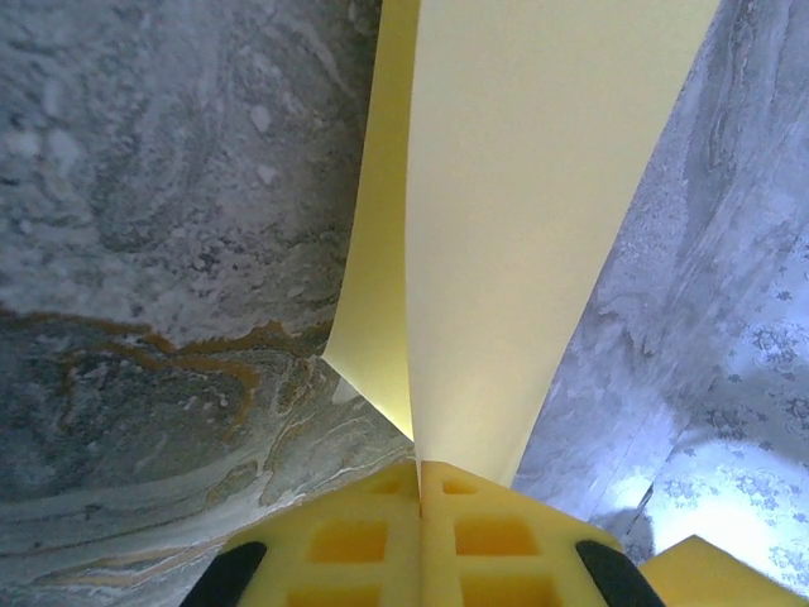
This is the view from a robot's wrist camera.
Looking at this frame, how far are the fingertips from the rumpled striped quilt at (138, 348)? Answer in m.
Not in view
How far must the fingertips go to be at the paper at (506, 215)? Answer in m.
0.056m
